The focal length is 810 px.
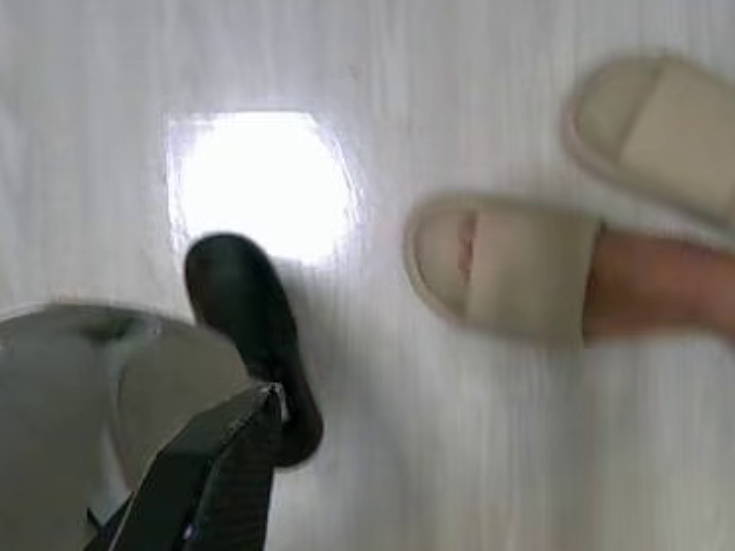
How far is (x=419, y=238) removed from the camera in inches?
25.17

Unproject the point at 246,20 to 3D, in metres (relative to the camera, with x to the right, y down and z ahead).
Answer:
(-0.090, -0.193, 0.633)

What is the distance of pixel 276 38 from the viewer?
2.081ft

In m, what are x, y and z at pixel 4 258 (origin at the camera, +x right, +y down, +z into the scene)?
(-0.275, -0.012, 0.650)

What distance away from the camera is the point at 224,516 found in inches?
3.43

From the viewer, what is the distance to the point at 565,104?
24.86 inches

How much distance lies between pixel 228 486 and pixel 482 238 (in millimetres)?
528

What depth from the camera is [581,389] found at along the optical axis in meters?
0.664

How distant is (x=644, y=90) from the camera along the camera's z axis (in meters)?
0.600

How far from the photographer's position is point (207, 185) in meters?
0.651

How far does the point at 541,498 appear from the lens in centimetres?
66.2

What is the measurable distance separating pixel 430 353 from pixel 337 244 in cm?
11.6

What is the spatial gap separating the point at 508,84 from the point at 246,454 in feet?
1.896

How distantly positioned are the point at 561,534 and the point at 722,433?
167 millimetres

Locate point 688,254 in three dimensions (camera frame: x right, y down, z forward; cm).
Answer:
(23.0, -1.5, 55.7)

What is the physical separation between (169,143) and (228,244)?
3.53 inches

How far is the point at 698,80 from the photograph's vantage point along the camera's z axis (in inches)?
23.63

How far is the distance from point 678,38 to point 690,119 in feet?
0.242
